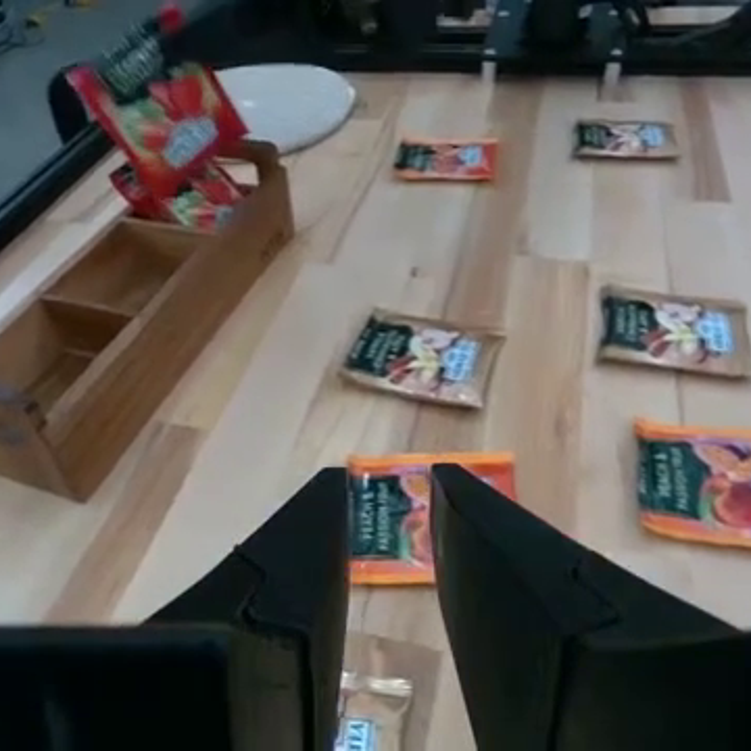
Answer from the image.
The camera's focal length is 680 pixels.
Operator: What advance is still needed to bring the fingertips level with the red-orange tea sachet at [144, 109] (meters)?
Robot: 0.286
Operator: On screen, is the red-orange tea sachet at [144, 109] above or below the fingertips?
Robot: above
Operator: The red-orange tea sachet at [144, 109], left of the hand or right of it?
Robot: left
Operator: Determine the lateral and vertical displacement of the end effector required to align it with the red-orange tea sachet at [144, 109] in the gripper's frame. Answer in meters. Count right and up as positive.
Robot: (-0.110, 0.069)
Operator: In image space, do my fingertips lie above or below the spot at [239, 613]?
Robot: above
